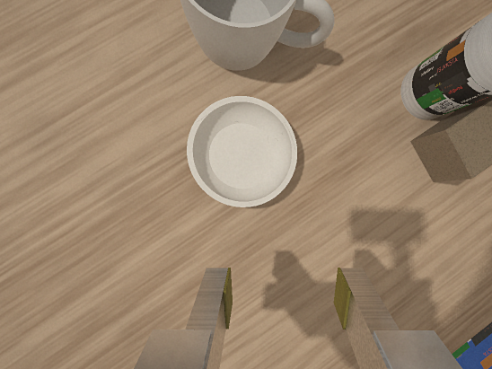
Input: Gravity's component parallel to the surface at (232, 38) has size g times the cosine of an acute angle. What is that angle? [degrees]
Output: 2
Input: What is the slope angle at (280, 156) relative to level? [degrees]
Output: 47
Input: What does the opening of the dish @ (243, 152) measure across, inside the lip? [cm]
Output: 7.7
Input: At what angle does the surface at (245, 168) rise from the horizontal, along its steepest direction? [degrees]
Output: 0
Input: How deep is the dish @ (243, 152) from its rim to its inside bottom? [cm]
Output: 1.9
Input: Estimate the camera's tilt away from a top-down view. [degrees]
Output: 6
